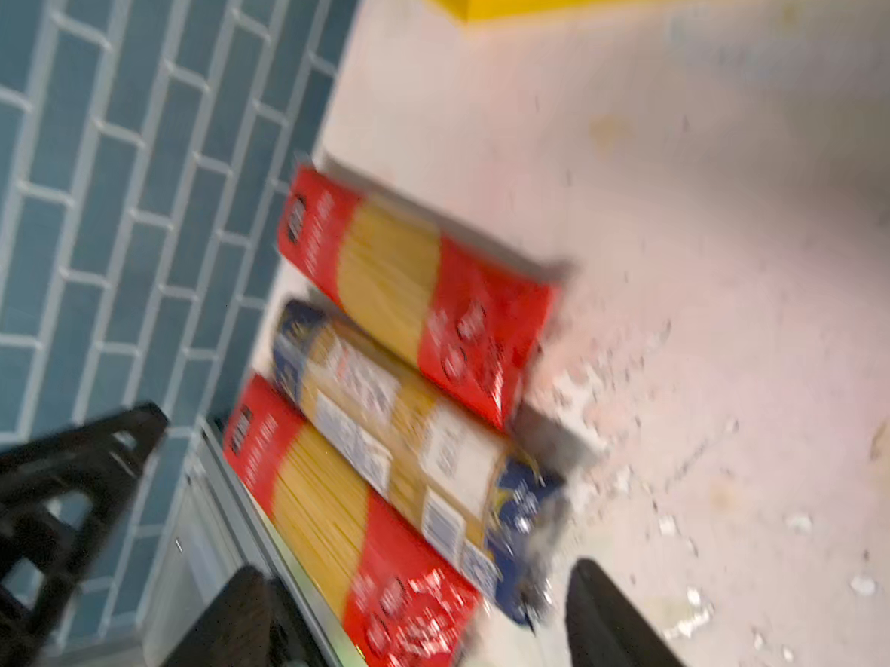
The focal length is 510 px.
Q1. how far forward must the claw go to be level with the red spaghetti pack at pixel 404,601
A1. 13.3 cm or so.

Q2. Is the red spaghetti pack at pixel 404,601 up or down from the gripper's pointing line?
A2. You'd move down.

